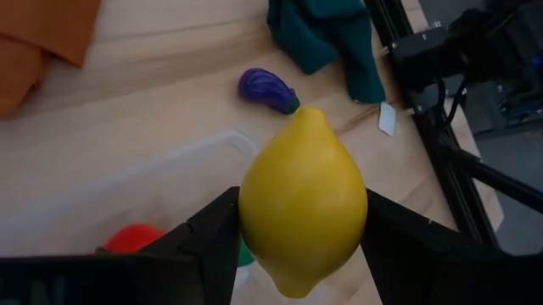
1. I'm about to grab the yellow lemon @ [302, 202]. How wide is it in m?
0.043 metres
